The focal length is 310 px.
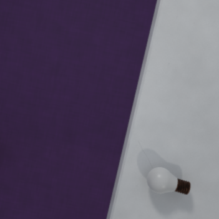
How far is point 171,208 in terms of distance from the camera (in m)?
0.284

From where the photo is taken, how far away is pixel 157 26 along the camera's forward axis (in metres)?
0.273

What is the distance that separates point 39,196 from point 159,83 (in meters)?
0.772

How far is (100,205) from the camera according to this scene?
948 mm

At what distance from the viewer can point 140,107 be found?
0.277 m

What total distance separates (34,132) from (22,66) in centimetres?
20.1

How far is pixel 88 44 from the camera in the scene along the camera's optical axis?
91.8cm

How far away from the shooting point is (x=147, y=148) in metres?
0.280

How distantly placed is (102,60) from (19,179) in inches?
17.45

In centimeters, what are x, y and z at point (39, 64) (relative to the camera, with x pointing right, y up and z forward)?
(-21.2, 13.7, 91.7)

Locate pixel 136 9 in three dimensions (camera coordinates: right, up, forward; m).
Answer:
(0.081, 0.297, 0.915)

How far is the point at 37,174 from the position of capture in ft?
3.074

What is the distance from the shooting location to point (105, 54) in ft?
3.021
